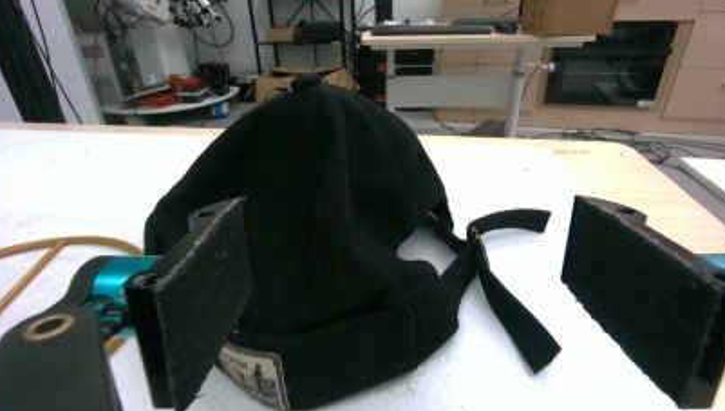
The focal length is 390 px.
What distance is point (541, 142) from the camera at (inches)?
18.6
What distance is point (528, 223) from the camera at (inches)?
10.4
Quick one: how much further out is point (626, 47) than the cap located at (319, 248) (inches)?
75.1
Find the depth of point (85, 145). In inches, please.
17.6
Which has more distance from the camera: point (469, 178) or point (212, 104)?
point (212, 104)
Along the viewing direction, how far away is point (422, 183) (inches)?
9.0
